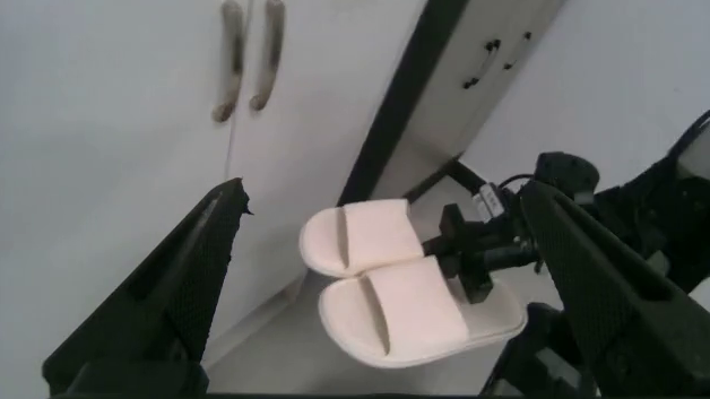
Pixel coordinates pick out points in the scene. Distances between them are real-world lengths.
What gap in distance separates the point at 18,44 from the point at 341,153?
332 mm

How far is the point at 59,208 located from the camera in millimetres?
200

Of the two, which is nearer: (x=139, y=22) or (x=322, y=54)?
(x=139, y=22)

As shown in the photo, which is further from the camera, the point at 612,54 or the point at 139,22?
the point at 612,54

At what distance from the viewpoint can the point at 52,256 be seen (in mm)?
210

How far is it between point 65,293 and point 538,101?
3.467 ft

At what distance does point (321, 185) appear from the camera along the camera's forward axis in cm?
46.3

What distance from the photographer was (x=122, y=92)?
19.8cm

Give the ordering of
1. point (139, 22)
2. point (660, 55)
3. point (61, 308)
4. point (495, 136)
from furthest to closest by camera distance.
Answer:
point (495, 136) > point (660, 55) > point (61, 308) > point (139, 22)

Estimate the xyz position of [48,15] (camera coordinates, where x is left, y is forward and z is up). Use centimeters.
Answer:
(13.2, 15.8, 7.9)

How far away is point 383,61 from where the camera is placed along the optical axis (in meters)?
0.440

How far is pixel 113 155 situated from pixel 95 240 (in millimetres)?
58

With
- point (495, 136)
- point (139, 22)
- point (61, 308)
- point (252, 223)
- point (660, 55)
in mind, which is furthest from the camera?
point (495, 136)

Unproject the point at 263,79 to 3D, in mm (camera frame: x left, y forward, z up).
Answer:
(70, 286, 92)

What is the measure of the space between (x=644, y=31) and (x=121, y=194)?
103.1 centimetres

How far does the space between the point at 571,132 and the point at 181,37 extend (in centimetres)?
100.0

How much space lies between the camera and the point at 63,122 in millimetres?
181

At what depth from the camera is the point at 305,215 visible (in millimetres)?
470

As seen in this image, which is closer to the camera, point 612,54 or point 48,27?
point 48,27

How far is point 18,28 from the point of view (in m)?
0.153

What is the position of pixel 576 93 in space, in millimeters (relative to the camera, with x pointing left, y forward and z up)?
(-555, 927, 267)

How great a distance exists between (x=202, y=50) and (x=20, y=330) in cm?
20.0

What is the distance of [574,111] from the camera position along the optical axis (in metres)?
0.941
